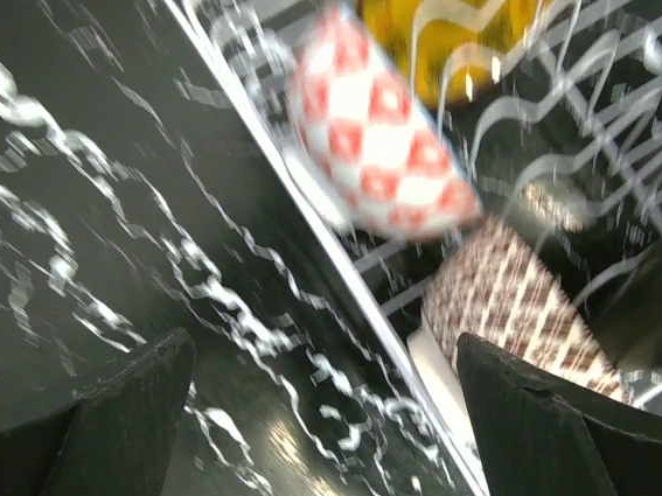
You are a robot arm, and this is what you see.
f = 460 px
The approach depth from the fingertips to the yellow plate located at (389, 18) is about 16.7 cm.
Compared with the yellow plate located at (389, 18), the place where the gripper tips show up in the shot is lower.
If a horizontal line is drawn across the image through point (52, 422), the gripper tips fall above it.
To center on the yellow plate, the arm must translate right.
